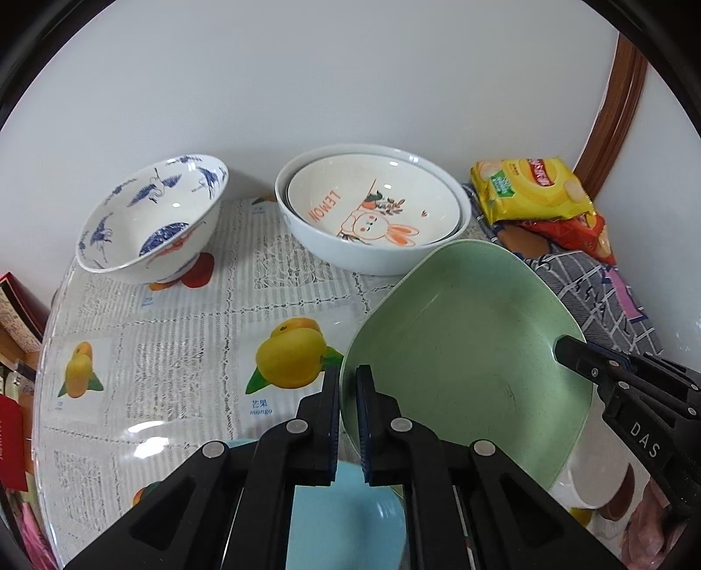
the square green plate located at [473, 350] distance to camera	149 millimeters
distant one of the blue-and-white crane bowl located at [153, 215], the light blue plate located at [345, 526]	the blue-and-white crane bowl
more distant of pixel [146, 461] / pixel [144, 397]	pixel [144, 397]
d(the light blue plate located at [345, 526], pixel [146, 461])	162 millimeters
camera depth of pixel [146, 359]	193 millimeters
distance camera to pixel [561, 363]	131 millimeters
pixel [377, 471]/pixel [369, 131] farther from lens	pixel [369, 131]
